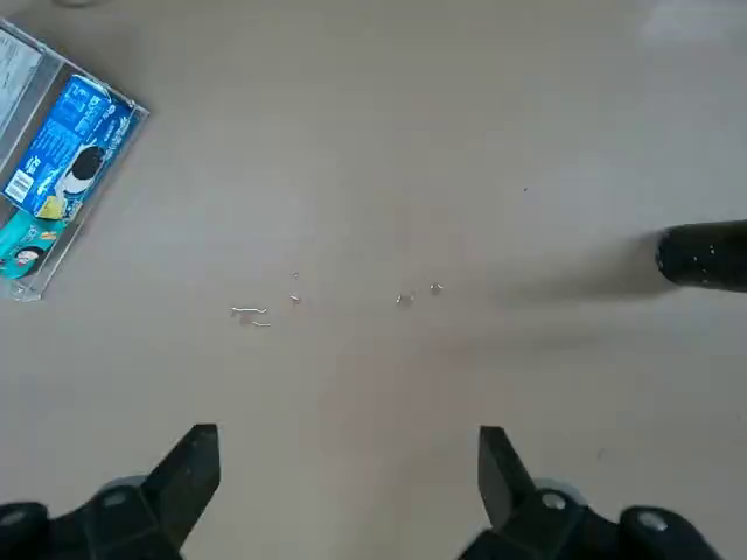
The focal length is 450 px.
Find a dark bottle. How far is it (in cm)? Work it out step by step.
Pixel: (704, 256)
Endpoints: (701, 224), (701, 286)
Span in the image = 286 − 224 = 62 px
Actual span ≈ 7.8 cm
Distance from the camera = focal length × actual span / span in the image = 450 × 7.8 / 62 = 56.6 cm
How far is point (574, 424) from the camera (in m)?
0.654
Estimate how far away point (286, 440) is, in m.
0.657
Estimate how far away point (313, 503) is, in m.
0.665
